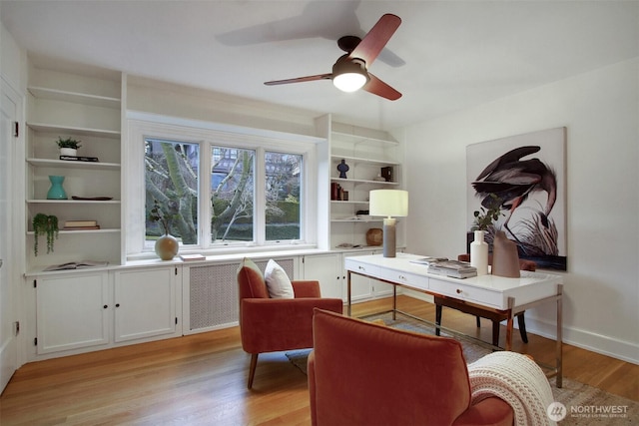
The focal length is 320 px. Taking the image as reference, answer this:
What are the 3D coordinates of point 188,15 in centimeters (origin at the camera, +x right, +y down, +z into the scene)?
(-86, -130, 207)

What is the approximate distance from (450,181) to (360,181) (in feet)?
3.87

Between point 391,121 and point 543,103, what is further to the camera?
point 391,121

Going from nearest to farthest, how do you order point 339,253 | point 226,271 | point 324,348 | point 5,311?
point 324,348 → point 5,311 → point 226,271 → point 339,253

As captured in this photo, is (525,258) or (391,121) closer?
(525,258)

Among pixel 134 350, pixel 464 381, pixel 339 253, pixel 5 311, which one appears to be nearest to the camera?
pixel 464 381

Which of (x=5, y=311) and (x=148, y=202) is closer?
(x=5, y=311)

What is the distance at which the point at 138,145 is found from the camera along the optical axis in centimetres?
340

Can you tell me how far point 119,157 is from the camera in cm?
318

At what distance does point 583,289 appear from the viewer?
295 cm

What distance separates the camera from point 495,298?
1.94 m

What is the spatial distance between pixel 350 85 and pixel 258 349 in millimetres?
1980

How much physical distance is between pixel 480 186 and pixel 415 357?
3081 millimetres

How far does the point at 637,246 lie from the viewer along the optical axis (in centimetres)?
263

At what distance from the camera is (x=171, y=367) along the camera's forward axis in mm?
2562

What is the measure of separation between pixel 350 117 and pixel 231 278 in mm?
2638

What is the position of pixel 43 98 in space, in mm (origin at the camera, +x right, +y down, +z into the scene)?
(-2515, -1046, 2877)

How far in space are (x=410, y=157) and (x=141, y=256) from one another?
3764 mm

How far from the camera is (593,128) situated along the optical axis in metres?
2.88

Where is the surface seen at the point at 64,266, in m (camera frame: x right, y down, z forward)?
(-2.24, 0.47, 2.77)

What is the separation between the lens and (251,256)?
3625 millimetres

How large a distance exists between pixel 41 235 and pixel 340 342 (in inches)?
121

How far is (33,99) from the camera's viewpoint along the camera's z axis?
283 centimetres
